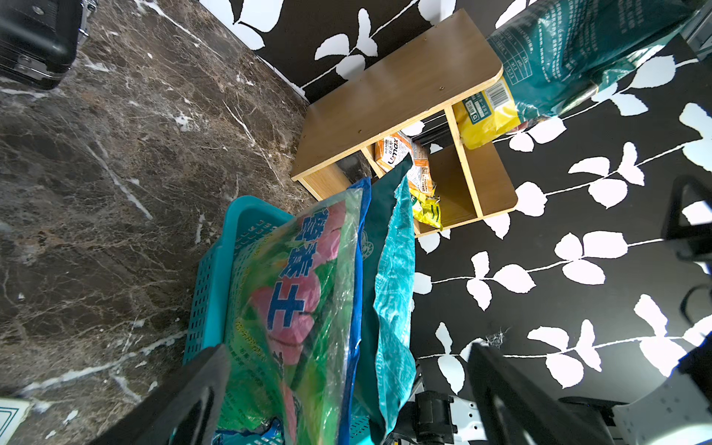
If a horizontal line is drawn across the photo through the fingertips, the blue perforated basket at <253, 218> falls above it.
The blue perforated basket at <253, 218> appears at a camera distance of 266 mm.
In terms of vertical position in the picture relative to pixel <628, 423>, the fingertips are further up.
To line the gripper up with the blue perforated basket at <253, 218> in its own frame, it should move 102 mm left and 34 mm down.
